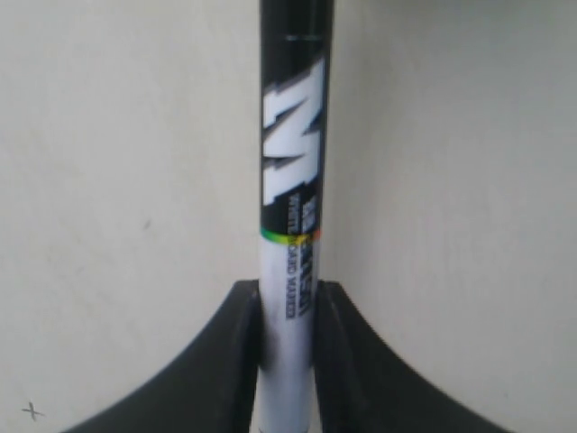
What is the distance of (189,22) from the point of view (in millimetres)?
118

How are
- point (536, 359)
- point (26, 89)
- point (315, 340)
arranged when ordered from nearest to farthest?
point (315, 340), point (26, 89), point (536, 359)

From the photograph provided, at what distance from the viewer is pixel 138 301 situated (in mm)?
153

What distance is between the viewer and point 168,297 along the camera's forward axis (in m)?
0.152

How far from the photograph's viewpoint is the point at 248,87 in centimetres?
12.3

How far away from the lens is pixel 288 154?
3.45 inches

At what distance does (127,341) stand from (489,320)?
12.4 cm

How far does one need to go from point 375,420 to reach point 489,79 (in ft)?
0.304

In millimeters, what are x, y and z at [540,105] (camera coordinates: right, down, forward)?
(67, -24, 119)

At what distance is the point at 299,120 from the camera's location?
0.279 feet

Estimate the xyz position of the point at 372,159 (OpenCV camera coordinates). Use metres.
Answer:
(0.025, -0.011, 0.127)

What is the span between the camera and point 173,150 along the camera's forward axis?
0.432 ft

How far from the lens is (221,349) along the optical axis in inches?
3.22

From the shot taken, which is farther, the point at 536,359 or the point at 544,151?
the point at 536,359

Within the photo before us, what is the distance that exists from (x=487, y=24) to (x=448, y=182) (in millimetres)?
42

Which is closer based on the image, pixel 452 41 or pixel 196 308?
pixel 452 41

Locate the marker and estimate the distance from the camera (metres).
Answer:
[293,172], 0.089 metres

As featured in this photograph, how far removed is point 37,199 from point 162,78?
58mm
